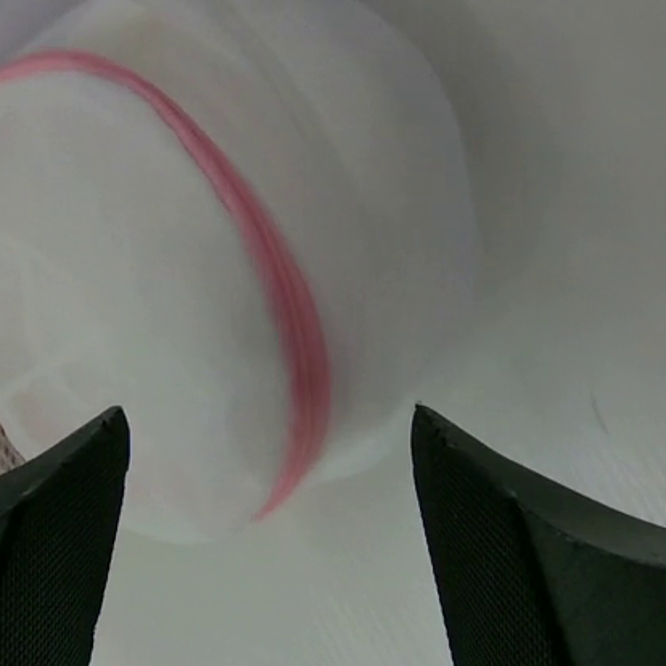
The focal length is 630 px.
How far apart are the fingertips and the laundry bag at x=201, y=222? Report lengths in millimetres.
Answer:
Roughly 51 mm
